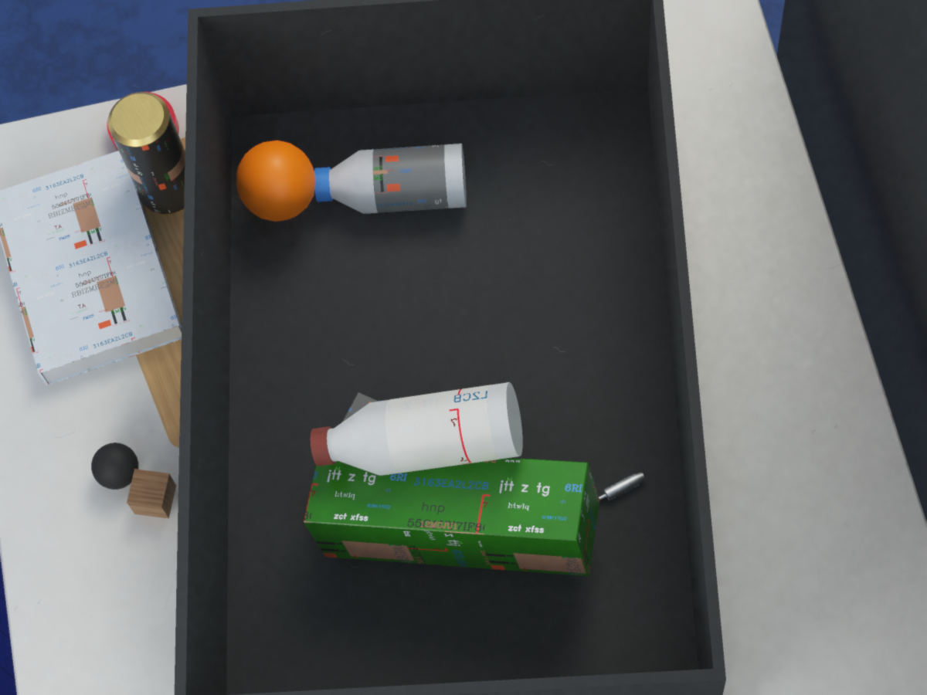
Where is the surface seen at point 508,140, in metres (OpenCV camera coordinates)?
(0.041, -0.188, 1.802)

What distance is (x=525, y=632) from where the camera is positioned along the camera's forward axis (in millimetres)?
1619

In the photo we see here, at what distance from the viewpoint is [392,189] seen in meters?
1.735

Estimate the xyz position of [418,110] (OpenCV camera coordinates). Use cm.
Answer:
(-4.1, -21.8, 182.0)

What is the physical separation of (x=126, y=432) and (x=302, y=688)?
10.97 inches

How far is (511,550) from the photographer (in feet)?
5.104

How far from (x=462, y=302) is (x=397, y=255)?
75 millimetres

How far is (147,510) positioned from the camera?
166.8 cm

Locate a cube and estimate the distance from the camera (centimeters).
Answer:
[151,493], 165.9 centimeters

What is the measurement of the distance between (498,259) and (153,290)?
304mm

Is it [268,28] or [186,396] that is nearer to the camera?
[186,396]

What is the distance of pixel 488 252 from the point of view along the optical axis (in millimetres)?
1758

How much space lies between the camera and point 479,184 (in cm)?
178.5

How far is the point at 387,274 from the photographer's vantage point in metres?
1.756

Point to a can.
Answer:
(150, 150)

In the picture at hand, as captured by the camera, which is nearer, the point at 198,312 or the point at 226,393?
the point at 198,312

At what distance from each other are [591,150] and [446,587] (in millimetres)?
426

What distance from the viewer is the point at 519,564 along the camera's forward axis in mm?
1580
